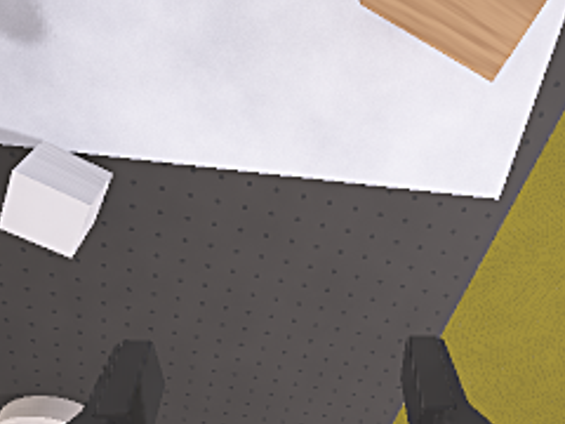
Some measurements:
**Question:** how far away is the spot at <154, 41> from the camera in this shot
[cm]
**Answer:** 26.8 centimeters

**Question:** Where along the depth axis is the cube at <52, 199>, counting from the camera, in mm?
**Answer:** 270 millimeters

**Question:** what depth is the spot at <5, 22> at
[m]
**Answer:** 0.269 meters

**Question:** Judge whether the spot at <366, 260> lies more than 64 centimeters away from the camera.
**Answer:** no

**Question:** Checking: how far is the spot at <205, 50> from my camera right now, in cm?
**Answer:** 26.8 centimeters

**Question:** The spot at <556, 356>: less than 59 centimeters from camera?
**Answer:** no

